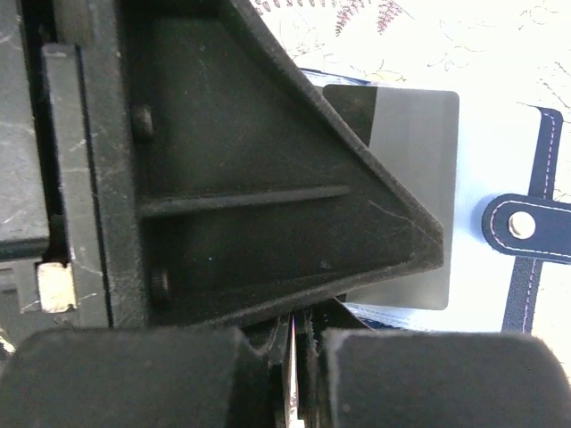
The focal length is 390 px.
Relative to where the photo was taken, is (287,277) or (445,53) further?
(445,53)

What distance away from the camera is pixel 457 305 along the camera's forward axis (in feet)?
0.510

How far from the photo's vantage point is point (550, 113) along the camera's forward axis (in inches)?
6.21

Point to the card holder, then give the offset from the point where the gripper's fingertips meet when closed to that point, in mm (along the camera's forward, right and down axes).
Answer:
[489, 134], offset (9, 82, -53)

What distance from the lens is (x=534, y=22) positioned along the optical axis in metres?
0.163

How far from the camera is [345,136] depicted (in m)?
0.086

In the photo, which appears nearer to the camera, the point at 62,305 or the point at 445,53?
the point at 62,305

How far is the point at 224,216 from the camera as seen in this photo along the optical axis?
8.0 centimetres

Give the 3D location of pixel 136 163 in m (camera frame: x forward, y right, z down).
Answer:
(0.070, -0.027, -0.009)

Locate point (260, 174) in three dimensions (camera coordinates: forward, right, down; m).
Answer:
(0.082, -0.005, -0.008)

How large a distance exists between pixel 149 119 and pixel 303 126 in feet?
0.104

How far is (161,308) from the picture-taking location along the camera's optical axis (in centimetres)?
7.4

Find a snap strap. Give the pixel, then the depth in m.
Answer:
(533, 228), 0.147 m

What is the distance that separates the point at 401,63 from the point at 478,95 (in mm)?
36

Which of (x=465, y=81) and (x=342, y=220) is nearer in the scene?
(x=342, y=220)

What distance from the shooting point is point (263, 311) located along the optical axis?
79mm

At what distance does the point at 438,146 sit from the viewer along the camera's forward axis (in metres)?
0.154

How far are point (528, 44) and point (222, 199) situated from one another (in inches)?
6.42

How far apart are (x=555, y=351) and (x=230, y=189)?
14.9 centimetres
